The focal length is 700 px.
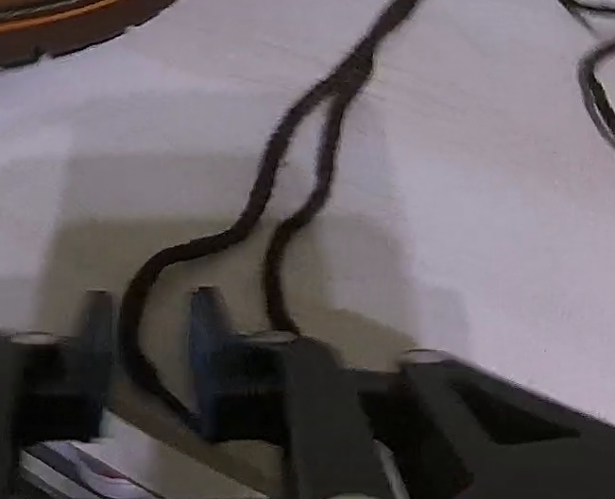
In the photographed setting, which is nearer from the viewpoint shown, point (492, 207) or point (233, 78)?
point (492, 207)

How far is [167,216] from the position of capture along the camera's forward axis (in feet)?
0.62

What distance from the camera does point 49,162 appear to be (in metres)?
0.20

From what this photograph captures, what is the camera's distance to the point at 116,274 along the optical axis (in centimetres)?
17.5

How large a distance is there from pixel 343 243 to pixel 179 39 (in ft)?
0.34

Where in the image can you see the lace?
[344, 92]

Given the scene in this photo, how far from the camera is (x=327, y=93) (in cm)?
22.2

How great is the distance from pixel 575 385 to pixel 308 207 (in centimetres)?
8.6

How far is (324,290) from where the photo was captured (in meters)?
0.18

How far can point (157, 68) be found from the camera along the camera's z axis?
0.23 metres

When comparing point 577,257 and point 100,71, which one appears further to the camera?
point 100,71

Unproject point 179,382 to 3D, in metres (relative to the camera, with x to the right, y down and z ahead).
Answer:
(-0.028, 0.031, 0.157)

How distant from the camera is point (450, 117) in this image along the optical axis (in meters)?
0.22

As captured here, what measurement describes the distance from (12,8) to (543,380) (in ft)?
0.63

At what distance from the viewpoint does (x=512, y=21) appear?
0.843 ft

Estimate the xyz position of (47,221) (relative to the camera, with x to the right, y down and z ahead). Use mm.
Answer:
(-71, -7, 183)

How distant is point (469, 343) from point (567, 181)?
68mm

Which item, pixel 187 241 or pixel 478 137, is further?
pixel 478 137
